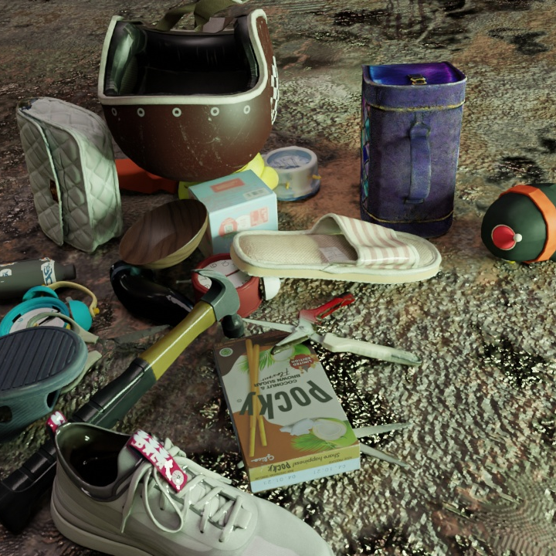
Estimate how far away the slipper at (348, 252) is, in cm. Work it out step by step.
Edge pixels: (231, 241), (440, 253)
True size parallel to the image plane ≈ 25.4 cm
Apparent size = √((440 - 231)² + (253 - 241)²) = 209 px
Focal length ≈ 710 px
Depth = focal length × true size / apparent size = 710 × 25.4 / 209 = 86.3 cm
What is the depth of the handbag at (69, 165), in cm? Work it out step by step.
Edge pixels: (56, 98), (88, 252)
True size parallel to the image plane ≈ 21.1 cm
Apparent size = √((88 - 56)² + (252 - 98)²) = 157 px
Depth = focal length × true size / apparent size = 710 × 21.1 / 157 = 95.4 cm
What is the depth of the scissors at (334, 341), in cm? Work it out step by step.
Edge pixels: (244, 319), (420, 363)
True size parallel to the image plane ≈ 19.6 cm
Apparent size = √((420 - 244)² + (363 - 319)²) = 181 px
Depth = focal length × true size / apparent size = 710 × 19.6 / 181 = 76.9 cm
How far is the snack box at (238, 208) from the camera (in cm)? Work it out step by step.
Edge pixels: (200, 245), (278, 222)
True size parallel to the image plane ≈ 10.7 cm
Apparent size = √((278 - 200)² + (245 - 222)²) = 81 px
Depth = focal length × true size / apparent size = 710 × 10.7 / 81 = 93.8 cm
